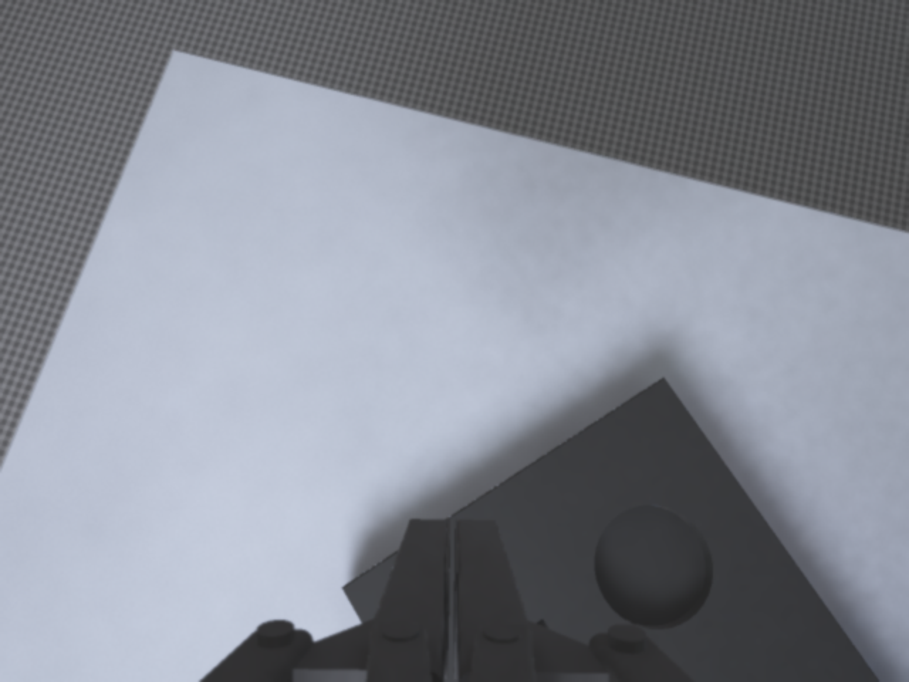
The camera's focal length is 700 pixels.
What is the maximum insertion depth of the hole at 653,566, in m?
Roughly 0.006 metres
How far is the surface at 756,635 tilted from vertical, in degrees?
Roughly 90°
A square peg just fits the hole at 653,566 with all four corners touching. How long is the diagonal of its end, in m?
Roughly 0.035 metres
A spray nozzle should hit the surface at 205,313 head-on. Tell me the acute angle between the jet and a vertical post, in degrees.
Roughly 0°
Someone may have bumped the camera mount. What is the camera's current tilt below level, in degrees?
Roughly 77°
